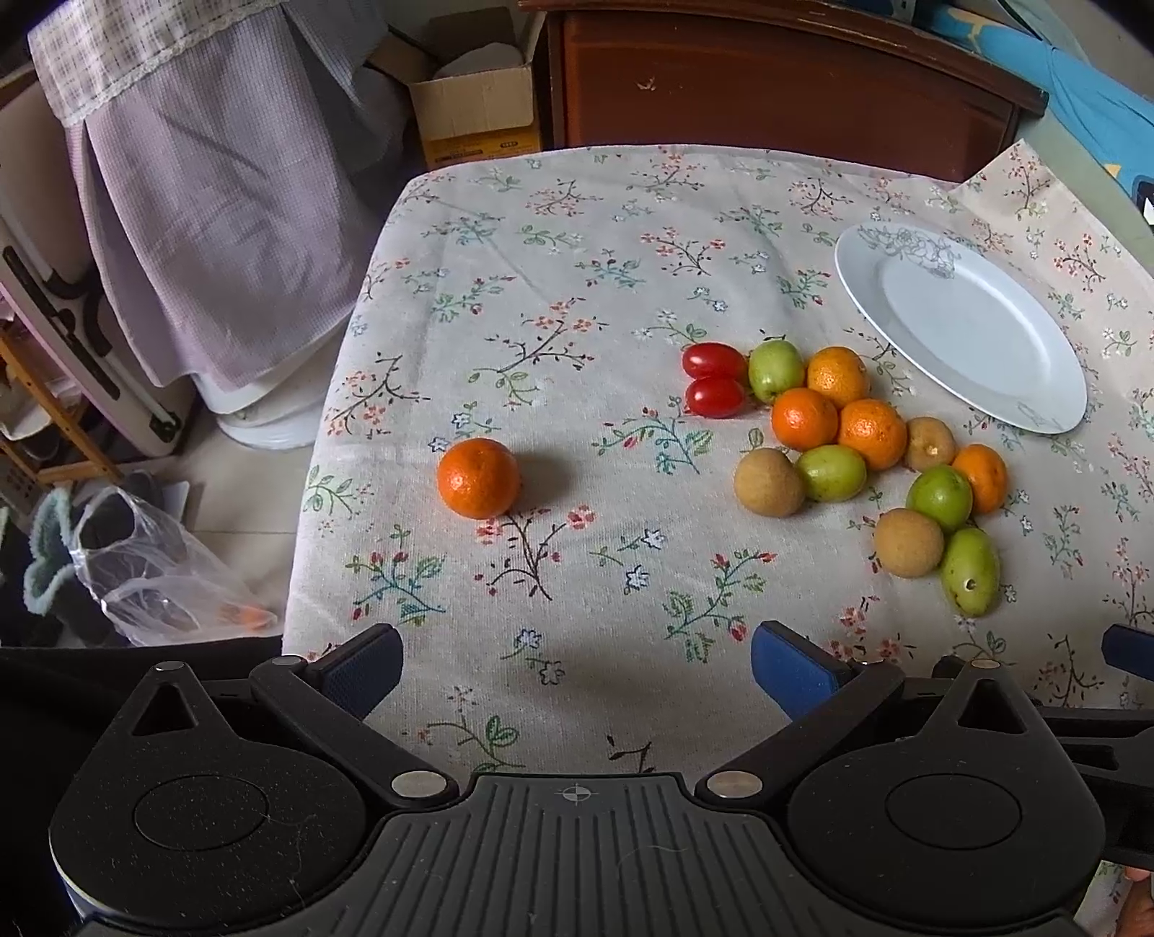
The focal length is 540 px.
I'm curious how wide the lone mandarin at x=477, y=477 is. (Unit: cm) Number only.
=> 3.2
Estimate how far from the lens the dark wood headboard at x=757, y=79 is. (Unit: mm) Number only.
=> 319
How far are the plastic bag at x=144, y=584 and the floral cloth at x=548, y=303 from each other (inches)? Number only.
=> 15.4
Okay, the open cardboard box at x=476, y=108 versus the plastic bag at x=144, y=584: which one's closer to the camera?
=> plastic bag
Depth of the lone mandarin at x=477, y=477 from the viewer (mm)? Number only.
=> 195
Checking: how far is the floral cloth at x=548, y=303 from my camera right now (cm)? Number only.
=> 28.6
